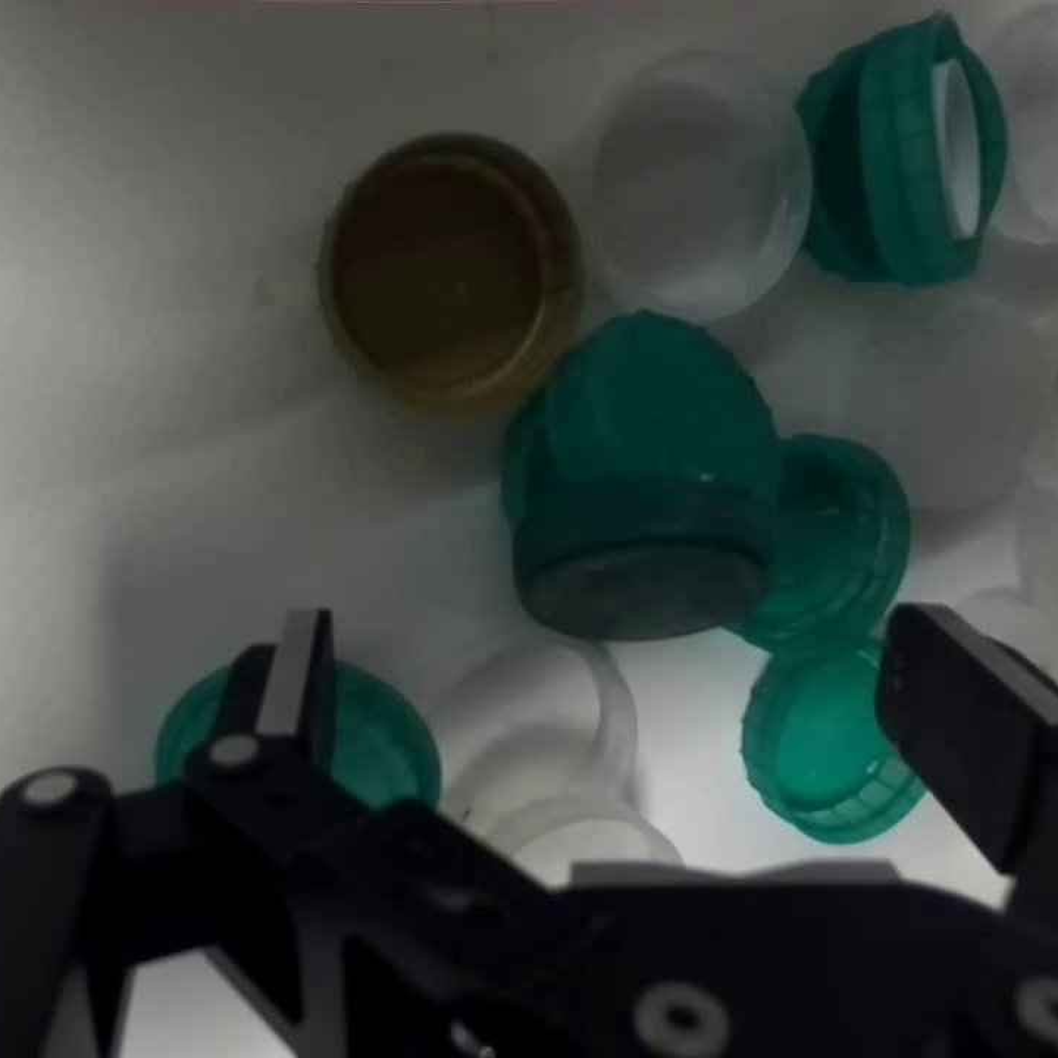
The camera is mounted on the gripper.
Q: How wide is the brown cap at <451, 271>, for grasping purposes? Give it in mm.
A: Approximately 42 mm.
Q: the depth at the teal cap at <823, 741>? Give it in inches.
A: Approximately 7.7 in.
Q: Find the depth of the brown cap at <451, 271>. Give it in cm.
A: Approximately 15.3 cm.
